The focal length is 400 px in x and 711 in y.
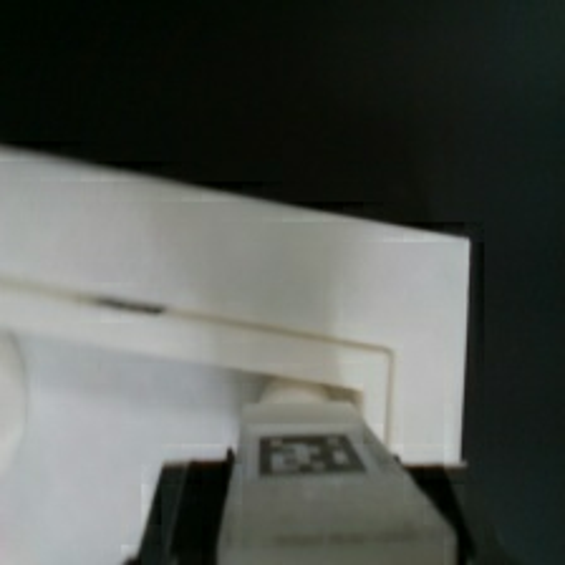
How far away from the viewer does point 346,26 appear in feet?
0.468

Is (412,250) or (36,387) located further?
(36,387)

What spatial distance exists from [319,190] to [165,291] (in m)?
0.058

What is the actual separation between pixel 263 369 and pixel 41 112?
0.326ft

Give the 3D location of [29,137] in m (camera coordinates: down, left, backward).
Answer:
(-0.029, 0.094, -0.145)

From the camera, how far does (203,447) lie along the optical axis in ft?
0.477

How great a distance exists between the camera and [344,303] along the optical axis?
11.8 centimetres

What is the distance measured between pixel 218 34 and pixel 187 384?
72 mm

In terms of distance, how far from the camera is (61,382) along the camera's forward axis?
0.146 metres

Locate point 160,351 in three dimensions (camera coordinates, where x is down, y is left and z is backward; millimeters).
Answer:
(12, 38, -119)

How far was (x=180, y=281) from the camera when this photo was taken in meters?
0.119

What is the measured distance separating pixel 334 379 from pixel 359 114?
0.188ft

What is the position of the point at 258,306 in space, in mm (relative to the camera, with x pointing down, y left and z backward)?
(5, 8, -119)

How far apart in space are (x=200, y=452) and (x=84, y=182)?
65 mm

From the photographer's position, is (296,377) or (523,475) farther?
(523,475)

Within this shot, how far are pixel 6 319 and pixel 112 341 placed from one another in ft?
0.106

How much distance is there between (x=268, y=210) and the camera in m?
0.118

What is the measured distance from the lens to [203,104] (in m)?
0.144

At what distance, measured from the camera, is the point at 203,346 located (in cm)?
11.8

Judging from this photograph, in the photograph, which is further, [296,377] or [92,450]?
[92,450]

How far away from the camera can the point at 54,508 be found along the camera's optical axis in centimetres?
14.7
